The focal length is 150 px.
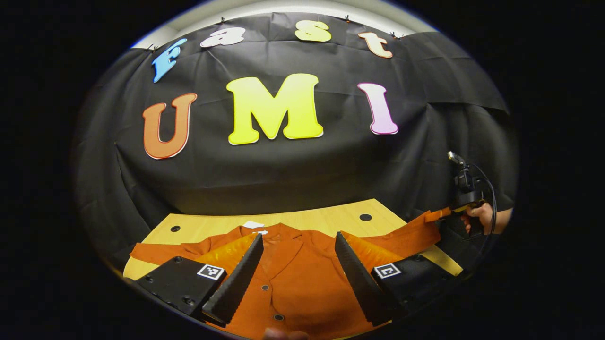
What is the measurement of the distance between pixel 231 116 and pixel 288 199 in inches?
17.82

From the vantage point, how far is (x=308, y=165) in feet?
1.943

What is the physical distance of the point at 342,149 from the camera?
1.977 ft

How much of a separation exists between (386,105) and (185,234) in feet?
3.784

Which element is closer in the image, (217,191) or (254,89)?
(254,89)

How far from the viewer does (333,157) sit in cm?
60.6

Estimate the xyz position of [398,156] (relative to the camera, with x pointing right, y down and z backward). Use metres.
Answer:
(0.519, -0.098, -0.682)

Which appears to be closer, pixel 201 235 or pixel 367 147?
pixel 201 235

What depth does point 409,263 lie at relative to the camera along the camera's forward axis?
5.9 cm

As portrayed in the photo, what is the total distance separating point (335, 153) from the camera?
60.1 centimetres

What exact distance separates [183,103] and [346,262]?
755mm

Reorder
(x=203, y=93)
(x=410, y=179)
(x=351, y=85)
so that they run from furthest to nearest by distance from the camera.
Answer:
(x=410, y=179)
(x=351, y=85)
(x=203, y=93)

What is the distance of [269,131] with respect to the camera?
53.7 centimetres

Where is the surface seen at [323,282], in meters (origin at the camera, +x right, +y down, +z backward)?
(0.050, 0.282, -0.254)

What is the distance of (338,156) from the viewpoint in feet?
1.995

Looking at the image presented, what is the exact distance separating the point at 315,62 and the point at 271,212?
79.2 centimetres

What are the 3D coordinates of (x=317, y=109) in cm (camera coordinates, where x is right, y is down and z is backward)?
(6.6, -28.2, -54.7)

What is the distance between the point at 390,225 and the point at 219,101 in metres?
0.857

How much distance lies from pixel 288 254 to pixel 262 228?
8.18 inches

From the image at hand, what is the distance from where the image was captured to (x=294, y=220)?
0.594 meters

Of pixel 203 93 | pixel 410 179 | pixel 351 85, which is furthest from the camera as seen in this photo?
pixel 410 179

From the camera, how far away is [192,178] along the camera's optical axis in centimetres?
52.5

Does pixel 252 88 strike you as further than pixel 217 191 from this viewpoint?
No
